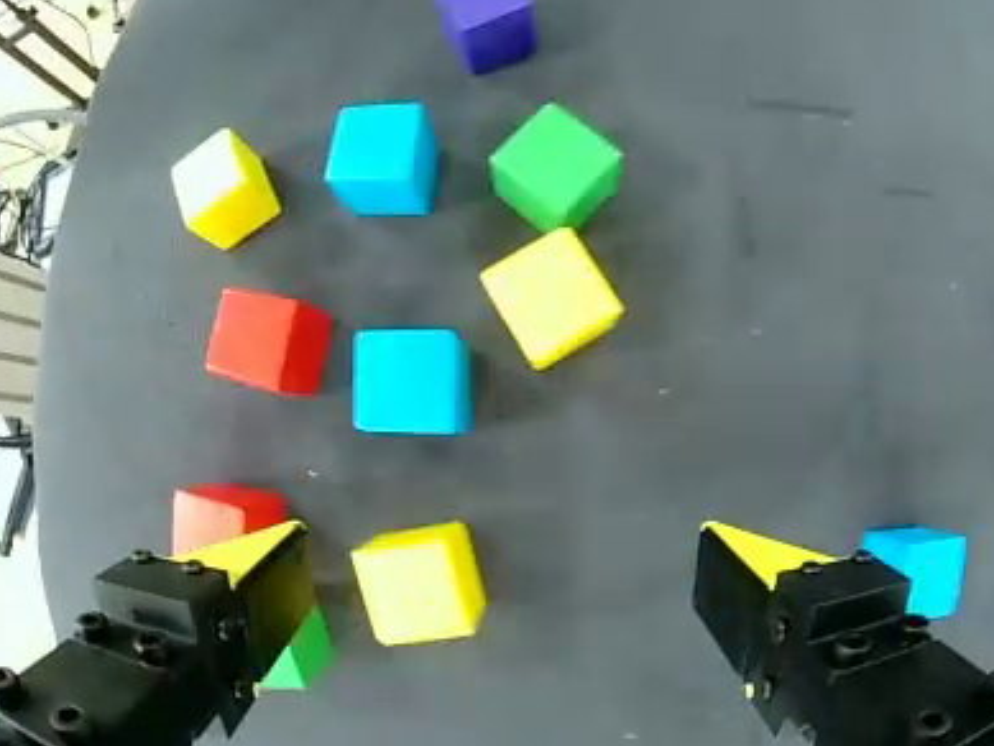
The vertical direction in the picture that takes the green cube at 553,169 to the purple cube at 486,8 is up.
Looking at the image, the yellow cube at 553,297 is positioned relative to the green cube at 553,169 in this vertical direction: down.
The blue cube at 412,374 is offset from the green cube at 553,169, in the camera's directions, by 0.040 m to the left, 0.062 m down and 0.009 m back.
